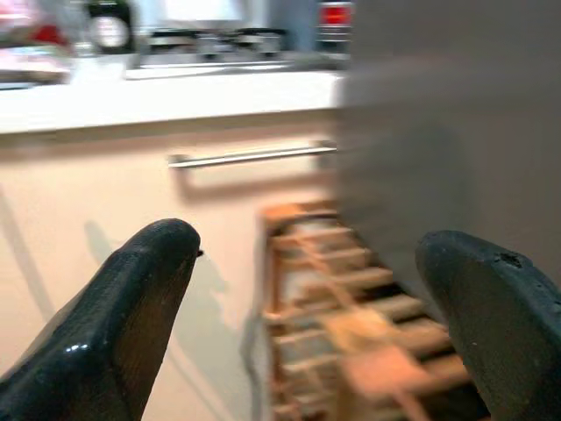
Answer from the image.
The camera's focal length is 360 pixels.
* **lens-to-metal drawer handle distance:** 17 inches
